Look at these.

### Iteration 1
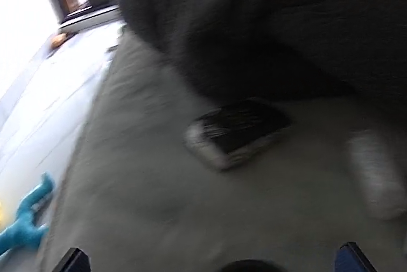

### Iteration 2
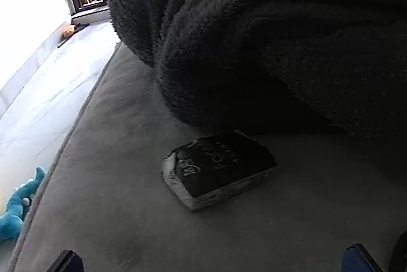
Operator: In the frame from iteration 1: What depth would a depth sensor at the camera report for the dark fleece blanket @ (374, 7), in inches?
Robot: approximately 7.8 inches
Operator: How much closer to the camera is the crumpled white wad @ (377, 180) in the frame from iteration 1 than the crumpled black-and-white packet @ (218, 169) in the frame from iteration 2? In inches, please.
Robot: 1.9 inches
